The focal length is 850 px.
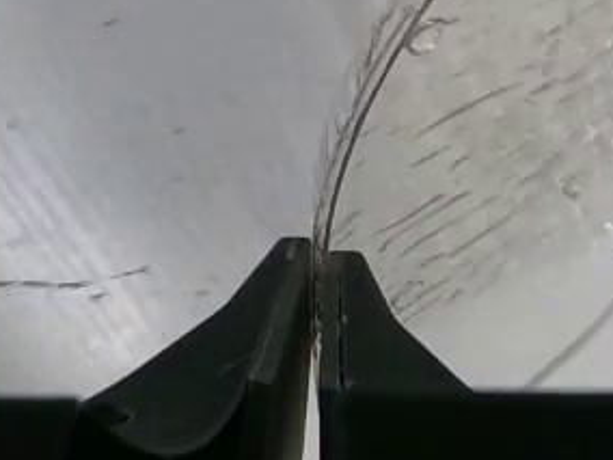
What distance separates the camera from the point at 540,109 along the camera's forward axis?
0.705 feet

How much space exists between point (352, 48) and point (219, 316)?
0.347ft

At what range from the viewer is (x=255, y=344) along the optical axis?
0.10 meters

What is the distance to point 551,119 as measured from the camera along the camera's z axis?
21.8 cm

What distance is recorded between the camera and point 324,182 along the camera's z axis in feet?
0.70

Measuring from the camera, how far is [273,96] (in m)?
0.20

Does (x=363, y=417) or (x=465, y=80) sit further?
(x=465, y=80)

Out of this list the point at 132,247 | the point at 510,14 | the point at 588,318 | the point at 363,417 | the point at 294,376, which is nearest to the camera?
the point at 363,417

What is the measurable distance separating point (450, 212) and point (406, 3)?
0.208 feet

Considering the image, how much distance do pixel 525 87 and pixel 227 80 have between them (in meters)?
0.07

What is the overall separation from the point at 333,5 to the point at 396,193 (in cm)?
5.6

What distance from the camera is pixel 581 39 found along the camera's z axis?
0.671 ft

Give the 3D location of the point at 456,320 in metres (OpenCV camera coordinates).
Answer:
(0.045, 0.027, 0.256)

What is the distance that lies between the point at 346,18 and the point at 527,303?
113mm

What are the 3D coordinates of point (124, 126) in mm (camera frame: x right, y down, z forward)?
(-43, -24, 200)

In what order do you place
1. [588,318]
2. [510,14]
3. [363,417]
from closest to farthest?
[363,417]
[510,14]
[588,318]

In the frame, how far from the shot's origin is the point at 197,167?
21.0 centimetres

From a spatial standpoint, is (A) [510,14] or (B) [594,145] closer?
(A) [510,14]

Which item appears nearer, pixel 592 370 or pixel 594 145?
pixel 594 145

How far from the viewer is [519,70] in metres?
0.21

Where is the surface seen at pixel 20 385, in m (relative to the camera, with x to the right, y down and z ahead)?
(-0.079, 0.043, 0.243)

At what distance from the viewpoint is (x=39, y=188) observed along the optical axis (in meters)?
0.21
